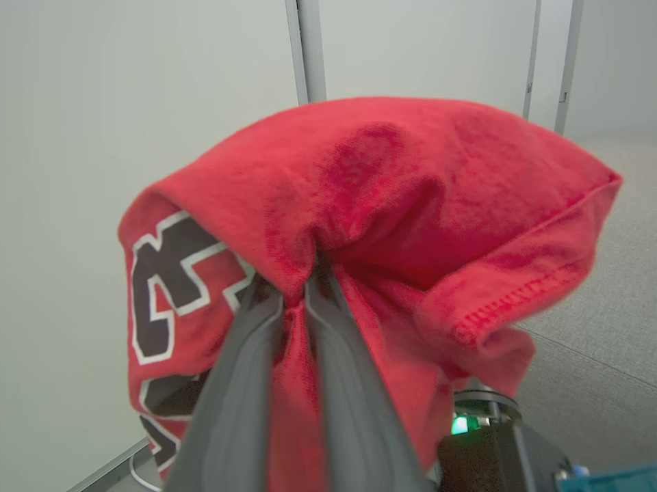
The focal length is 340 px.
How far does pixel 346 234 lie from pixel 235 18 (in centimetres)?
58.3

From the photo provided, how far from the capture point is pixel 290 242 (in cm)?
8.4

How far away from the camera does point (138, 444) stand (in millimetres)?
638

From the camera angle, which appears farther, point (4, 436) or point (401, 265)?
point (4, 436)

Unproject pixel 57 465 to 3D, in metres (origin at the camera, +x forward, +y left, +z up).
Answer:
(0.522, 0.460, -0.377)

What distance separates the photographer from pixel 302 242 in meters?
0.085

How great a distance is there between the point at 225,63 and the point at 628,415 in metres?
0.689

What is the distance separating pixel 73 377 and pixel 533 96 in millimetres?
1739

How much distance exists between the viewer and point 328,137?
0.087 metres

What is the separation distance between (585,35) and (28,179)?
164.0 cm

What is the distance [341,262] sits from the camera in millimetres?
95

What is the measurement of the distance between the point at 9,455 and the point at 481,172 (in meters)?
0.741

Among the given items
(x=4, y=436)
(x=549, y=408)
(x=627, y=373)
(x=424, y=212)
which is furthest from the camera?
(x=4, y=436)

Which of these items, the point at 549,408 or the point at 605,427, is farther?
the point at 549,408

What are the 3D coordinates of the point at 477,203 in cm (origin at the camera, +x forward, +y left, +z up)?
(9.1, -3.9, 1.1)

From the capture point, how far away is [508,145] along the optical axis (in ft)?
0.310

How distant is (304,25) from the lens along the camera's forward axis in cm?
60.6

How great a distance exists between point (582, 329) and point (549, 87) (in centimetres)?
132.5

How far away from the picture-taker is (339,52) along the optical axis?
674 millimetres

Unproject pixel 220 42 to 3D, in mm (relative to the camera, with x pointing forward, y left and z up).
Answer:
(509, 172, 329)

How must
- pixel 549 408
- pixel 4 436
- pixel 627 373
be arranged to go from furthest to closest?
pixel 4 436, pixel 549 408, pixel 627 373

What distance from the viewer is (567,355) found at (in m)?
0.389

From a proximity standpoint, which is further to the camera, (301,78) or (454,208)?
(301,78)
